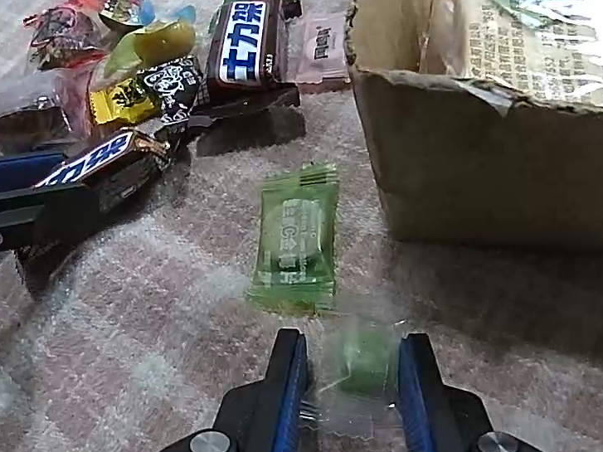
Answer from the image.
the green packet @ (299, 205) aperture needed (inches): 0.9
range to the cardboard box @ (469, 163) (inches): 4.3
